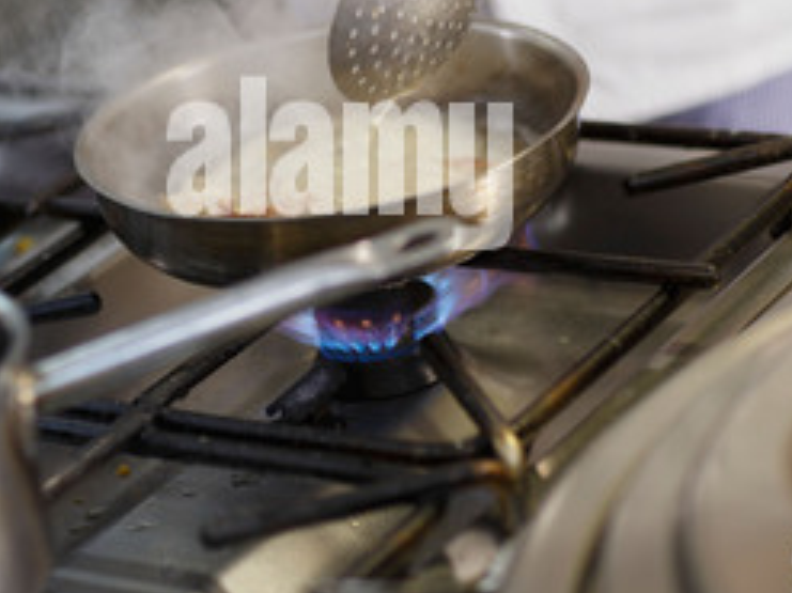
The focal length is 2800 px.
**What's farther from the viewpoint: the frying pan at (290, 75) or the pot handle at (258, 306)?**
the frying pan

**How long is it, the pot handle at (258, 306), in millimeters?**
~192 millimeters

